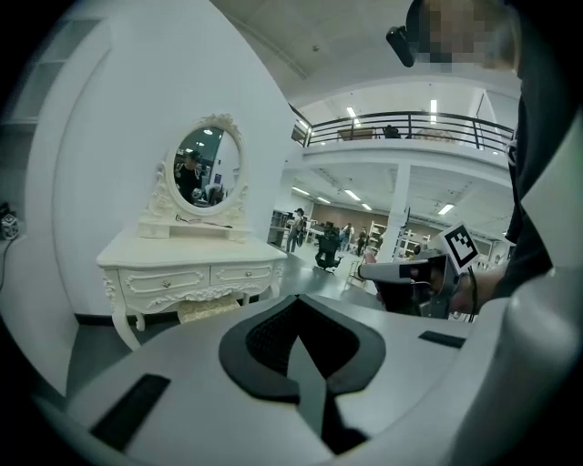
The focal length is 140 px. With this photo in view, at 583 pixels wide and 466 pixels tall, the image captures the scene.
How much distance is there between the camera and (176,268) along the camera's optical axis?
0.455 m

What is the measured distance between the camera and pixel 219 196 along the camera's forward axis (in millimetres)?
904

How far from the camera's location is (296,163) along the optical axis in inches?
136.40

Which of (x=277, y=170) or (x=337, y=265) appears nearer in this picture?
(x=277, y=170)

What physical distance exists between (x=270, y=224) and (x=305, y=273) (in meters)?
1.664

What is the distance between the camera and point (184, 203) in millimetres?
716

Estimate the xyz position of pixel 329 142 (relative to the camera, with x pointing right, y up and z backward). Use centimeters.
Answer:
(92.2, 224.6, -306.6)

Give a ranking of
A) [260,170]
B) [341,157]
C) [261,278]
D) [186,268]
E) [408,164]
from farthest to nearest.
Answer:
[341,157]
[408,164]
[260,170]
[261,278]
[186,268]

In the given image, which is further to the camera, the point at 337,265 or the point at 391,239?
the point at 337,265

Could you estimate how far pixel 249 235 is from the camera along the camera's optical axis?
100.0 cm

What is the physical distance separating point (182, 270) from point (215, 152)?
0.779 meters

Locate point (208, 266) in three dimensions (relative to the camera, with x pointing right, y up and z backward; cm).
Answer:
(-39.5, -16.5, -57.4)

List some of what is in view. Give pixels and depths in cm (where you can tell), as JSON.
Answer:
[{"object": "oval mirror", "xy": [207, 165]}, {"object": "stool", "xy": [205, 311], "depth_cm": 62.0}]

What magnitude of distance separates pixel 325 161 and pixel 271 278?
293.2 cm

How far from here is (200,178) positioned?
78.2 centimetres

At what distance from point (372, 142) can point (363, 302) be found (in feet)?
9.072

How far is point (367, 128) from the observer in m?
2.330

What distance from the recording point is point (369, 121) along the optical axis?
7.691 ft
